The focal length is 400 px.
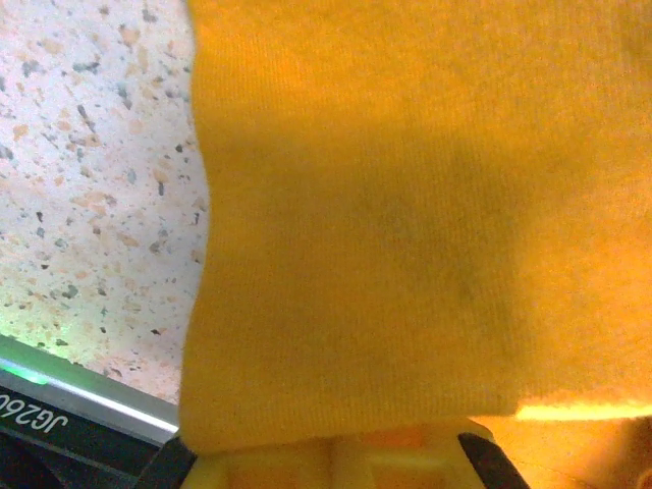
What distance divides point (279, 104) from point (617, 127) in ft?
0.18

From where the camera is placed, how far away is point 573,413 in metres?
0.06

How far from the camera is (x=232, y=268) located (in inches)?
2.77

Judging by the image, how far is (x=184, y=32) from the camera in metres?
0.07

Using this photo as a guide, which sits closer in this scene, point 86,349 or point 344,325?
point 344,325

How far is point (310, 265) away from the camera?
0.222ft

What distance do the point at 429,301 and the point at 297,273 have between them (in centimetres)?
2.2

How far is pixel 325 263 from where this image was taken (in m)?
0.07

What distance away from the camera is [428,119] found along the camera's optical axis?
0.07 metres

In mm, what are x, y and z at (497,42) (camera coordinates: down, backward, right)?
(-32, -62, 27)

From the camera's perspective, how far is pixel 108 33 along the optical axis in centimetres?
6.7

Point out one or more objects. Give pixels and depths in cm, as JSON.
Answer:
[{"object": "cloth", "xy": [408, 224], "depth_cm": 6.6}]

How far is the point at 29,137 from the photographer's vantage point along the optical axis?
77 millimetres

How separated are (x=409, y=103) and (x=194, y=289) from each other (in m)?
0.06

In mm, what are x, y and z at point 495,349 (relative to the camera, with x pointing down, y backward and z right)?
(17, -63, 27)

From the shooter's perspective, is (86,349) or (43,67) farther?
(86,349)

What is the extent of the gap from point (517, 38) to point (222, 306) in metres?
0.07
